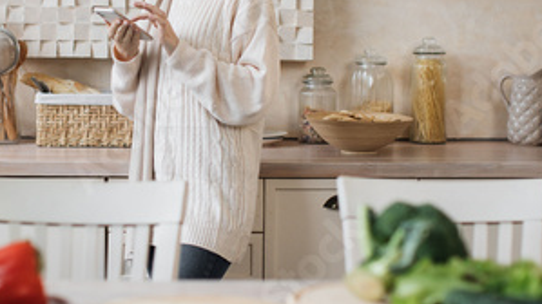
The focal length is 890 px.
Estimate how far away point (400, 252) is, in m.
1.24
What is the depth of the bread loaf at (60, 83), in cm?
283.2
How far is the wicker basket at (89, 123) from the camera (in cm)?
273.2
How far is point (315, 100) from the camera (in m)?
2.95
